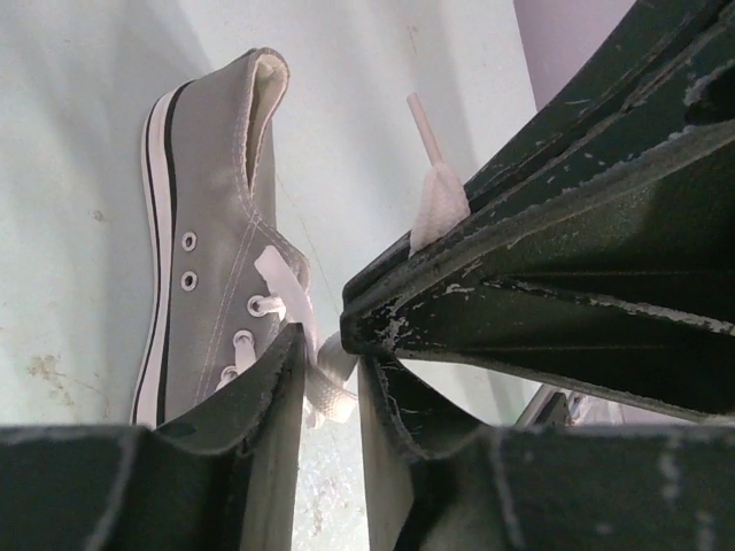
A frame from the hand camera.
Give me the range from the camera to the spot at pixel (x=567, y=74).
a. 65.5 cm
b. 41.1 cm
a.
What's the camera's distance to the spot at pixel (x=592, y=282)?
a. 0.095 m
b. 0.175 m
a.
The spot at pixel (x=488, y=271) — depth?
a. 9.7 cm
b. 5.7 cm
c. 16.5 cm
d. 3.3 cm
a.
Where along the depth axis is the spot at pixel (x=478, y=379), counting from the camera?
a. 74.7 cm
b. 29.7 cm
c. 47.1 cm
c.
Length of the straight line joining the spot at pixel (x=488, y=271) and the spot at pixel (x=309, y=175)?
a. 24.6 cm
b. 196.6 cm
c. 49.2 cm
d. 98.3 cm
a.
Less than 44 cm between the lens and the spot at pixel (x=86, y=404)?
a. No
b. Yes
b.
